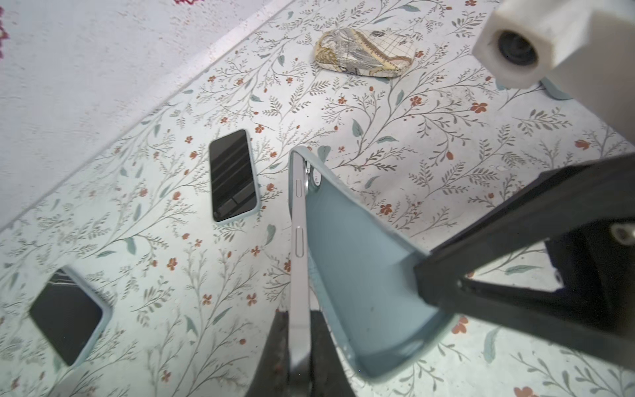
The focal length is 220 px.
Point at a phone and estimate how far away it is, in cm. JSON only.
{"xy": [232, 170], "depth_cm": 34.1}
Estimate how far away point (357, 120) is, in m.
0.329
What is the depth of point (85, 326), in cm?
30.0
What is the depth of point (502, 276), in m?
0.214
